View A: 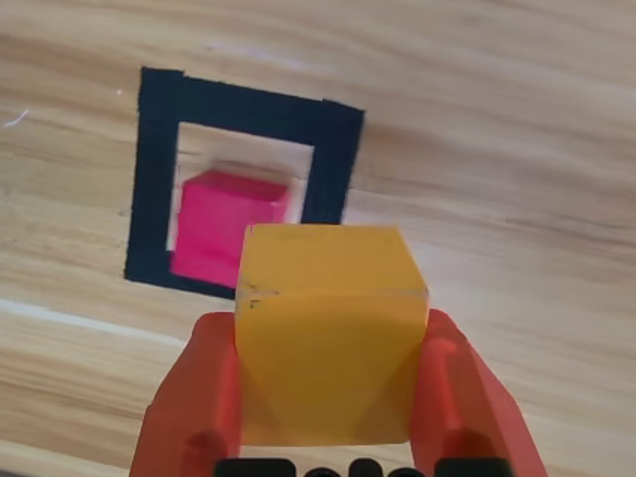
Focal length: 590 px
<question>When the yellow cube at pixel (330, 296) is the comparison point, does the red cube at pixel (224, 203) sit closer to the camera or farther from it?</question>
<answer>Farther.</answer>
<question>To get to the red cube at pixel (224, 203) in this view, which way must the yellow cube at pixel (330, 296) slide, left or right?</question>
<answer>Left.</answer>
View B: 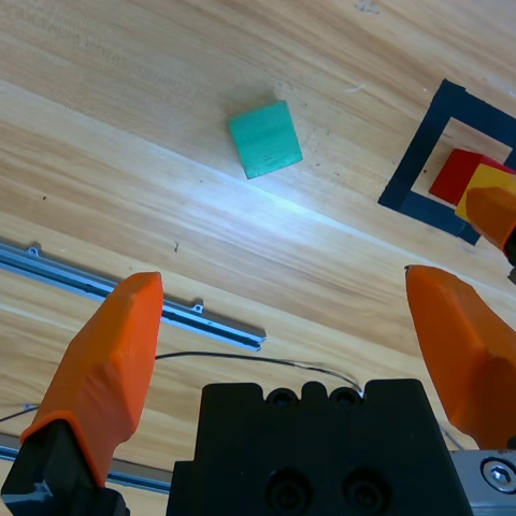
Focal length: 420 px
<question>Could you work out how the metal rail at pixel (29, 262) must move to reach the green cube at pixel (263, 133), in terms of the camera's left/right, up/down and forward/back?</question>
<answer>Right by 17.8 cm, then up by 8.4 cm, then back by 4.5 cm.</answer>
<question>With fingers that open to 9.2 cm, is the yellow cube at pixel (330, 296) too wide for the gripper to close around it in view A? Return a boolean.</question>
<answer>False</answer>
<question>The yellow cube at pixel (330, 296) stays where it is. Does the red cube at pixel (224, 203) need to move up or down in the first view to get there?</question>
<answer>Down.</answer>
